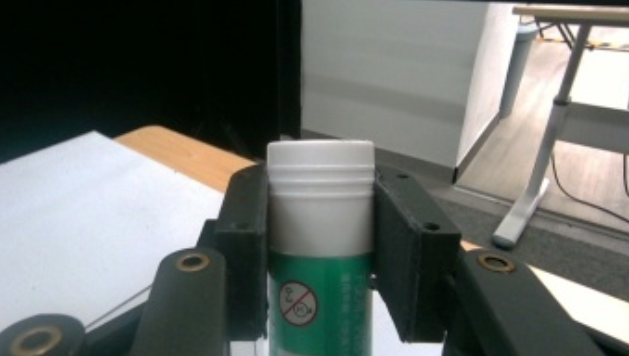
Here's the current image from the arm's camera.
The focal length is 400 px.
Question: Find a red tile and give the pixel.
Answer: Red tile not found.

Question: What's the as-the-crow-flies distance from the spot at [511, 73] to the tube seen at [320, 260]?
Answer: About 248 centimeters.

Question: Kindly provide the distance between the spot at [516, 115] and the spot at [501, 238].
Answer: About 129 centimeters.

